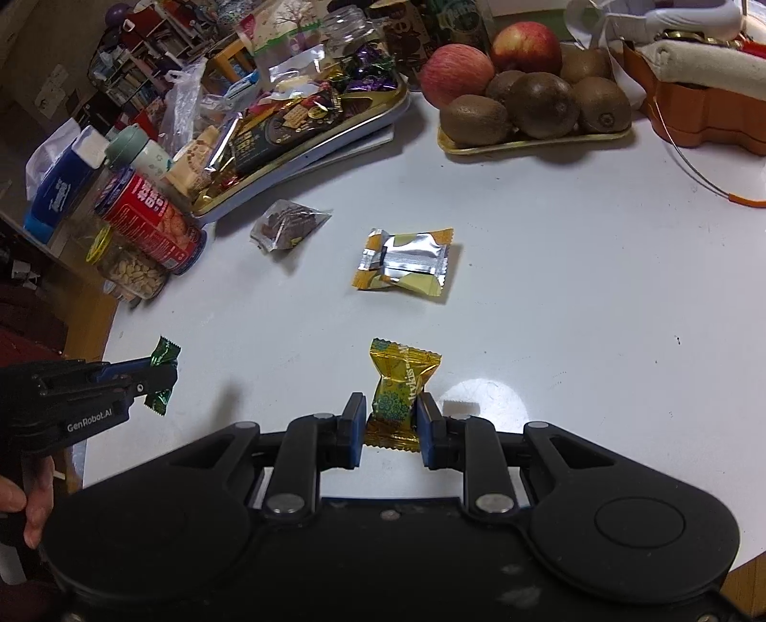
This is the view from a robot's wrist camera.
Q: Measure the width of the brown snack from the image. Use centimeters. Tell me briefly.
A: 6.2 cm or so.
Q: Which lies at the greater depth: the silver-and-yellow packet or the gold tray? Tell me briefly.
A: the gold tray
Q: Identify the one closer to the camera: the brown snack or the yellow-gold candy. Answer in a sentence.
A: The yellow-gold candy is nearer.
